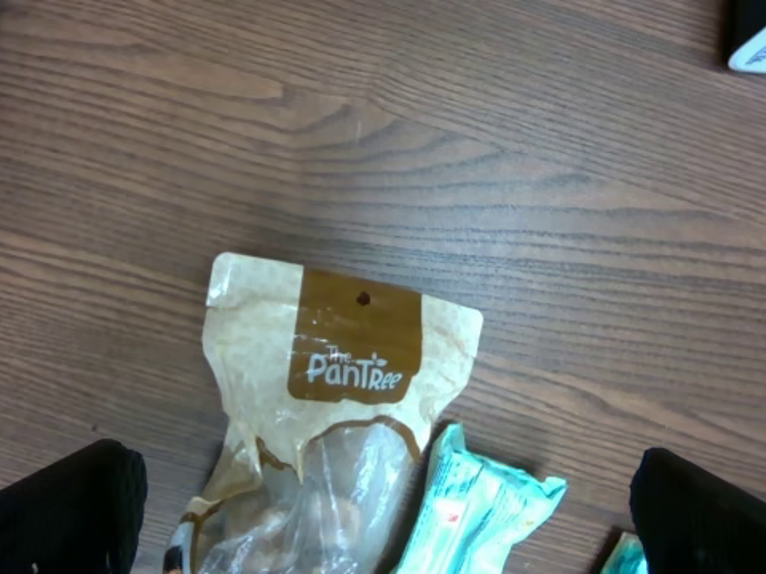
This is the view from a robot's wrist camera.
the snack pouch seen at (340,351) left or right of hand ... Left.
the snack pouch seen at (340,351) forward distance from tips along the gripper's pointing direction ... 14 cm.
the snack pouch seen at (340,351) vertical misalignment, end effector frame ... Down by 7 cm.
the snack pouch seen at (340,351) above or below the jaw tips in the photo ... Above.
